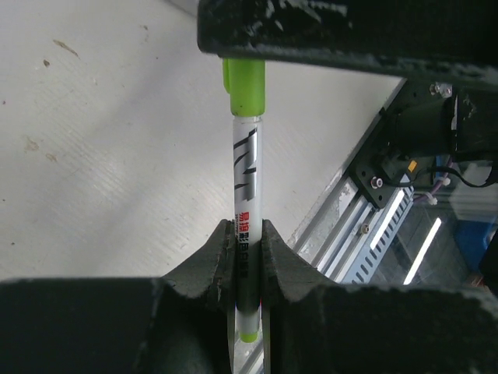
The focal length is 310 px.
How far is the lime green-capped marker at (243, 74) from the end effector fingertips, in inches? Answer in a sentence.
Distance from the claw tips to the lime green-capped marker at (243, 74) is estimated at 3.1 inches.
